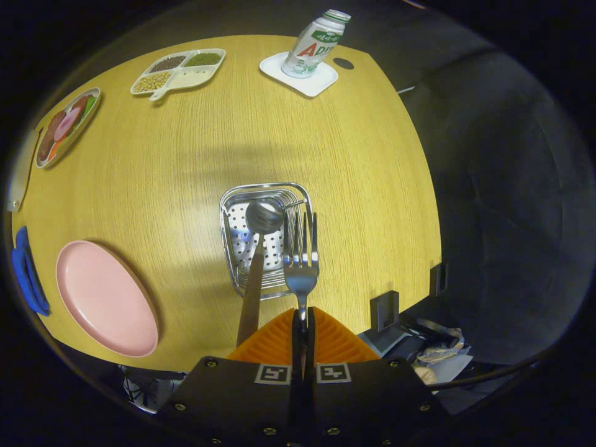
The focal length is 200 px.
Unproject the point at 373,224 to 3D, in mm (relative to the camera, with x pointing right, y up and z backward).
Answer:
(127, -1, -328)

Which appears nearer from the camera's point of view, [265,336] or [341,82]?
[265,336]

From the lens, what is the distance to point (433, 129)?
0.52 m

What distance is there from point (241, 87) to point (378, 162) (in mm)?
296

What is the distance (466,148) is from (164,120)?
0.79 metres

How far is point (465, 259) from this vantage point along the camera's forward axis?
1.867 feet

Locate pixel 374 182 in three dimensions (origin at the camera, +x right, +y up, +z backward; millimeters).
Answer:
(134, 85, -335)

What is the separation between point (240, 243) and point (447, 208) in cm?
71.0

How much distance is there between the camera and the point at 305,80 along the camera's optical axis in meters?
0.30

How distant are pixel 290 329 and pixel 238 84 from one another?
1.321ft

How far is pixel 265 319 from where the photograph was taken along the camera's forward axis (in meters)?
0.26

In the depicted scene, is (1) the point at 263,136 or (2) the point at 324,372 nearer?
(2) the point at 324,372

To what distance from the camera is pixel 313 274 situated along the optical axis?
0.456ft

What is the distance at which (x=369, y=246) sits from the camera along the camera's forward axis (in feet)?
1.06

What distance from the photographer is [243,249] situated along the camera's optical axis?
0.814 ft

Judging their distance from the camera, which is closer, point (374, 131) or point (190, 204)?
point (190, 204)

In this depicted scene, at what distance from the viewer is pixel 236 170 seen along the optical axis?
26.0 cm

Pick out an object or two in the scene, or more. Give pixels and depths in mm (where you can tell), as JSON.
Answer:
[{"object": "white coaster", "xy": [303, 84], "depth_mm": 295}, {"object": "wire cutlery holder", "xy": [267, 239]}, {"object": "fork", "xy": [301, 261]}, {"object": "wooden table", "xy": [184, 155], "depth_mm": 236}, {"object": "divided snack tray", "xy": [179, 71]}, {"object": "bottle", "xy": [315, 43]}]
